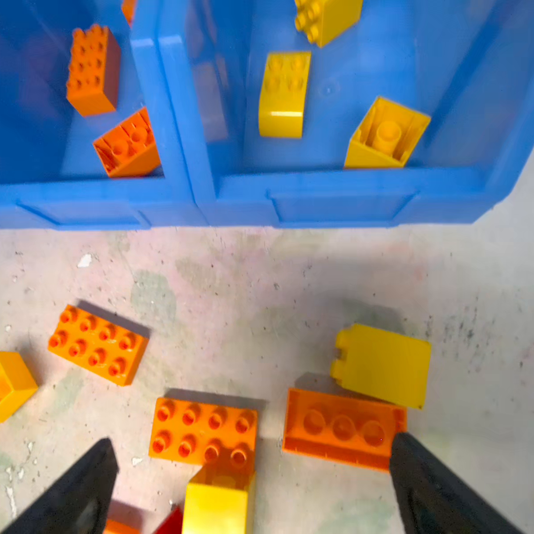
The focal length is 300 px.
Is the yellow lego at pixel [381, 368]'s center x pixel coordinate less than the orange brick at pixel [90, 341]'s? -> no
Would moving the gripper rightward in the image take it from the orange brick at pixel [90, 341] toward the yellow lego at pixel [381, 368]? -> yes
If someone blew on the yellow brick at pixel [392, 127] from the side facing away from the middle of the photo, which way would it drift in the image, left or right? -> left
